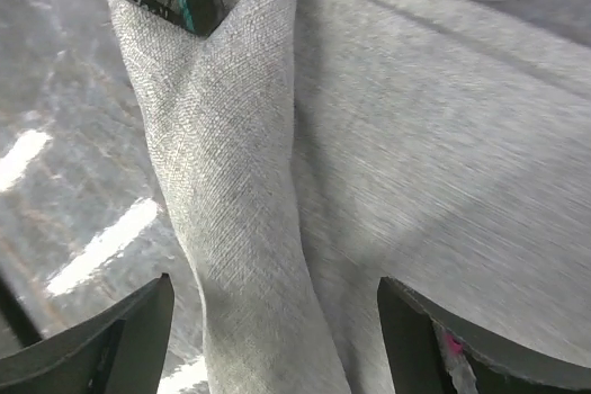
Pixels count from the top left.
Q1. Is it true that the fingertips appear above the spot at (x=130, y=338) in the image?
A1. Yes.

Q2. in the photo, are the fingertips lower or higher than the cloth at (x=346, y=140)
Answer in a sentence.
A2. The fingertips are lower in the photo.

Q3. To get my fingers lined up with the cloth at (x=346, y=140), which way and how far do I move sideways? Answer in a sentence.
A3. In the left-right direction, the cloth is displaced from the claw by 2.6 cm right.

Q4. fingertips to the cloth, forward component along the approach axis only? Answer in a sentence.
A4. Counting only the direction the gripper points, the cloth is ahead of the jaw tips by 4.5 cm.

